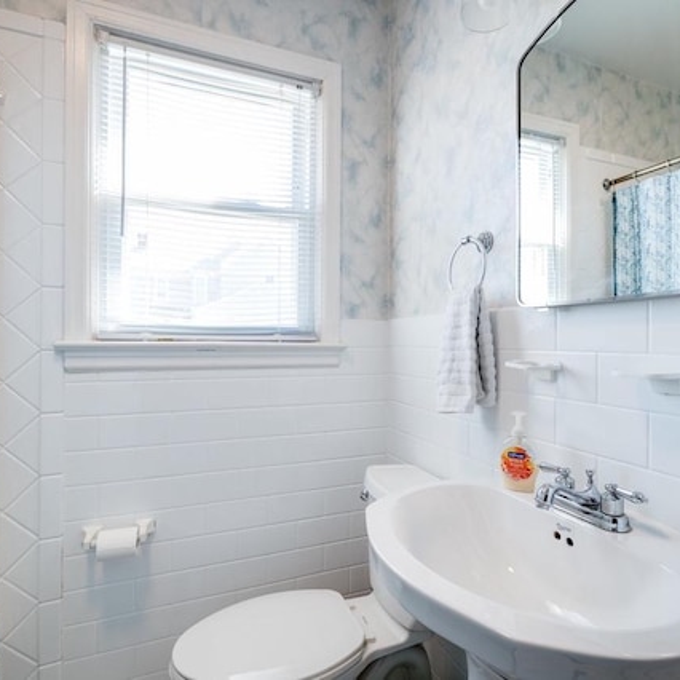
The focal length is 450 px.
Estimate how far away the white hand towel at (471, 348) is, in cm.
120.3
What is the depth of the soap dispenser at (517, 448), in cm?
102.6
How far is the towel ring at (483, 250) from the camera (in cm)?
127.3
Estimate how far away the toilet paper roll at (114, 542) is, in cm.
131.0
